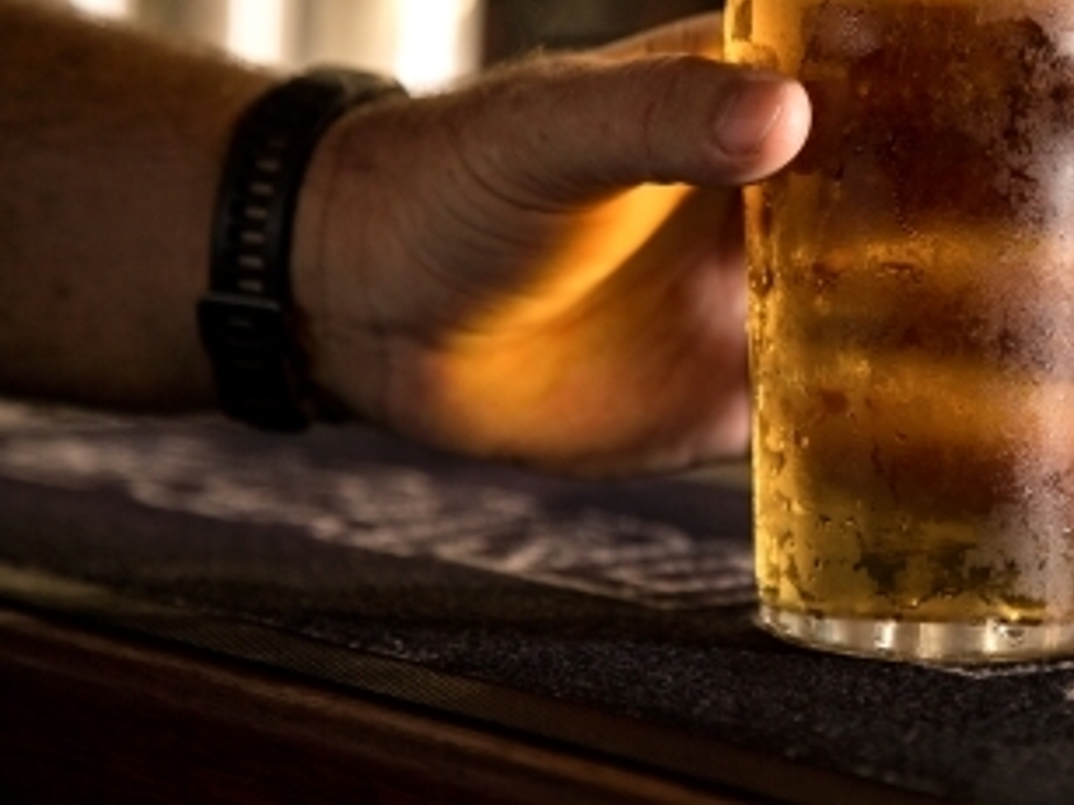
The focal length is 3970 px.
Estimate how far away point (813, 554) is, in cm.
67.6
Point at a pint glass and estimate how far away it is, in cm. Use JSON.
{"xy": [949, 232], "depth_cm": 66.2}
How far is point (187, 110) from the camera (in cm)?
82.0
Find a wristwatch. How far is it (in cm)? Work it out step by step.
Location: (264, 250)
Edges: (243, 421), (302, 75)
Size in pixels = √((302 − 243)² + (421 − 75)²) = 351 px
Real size ≈ 7.1 cm
Depth = focal length × real size / size in pixels = 3970 × 7.1 / 351 = 80.3 cm
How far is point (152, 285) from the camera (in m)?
0.820
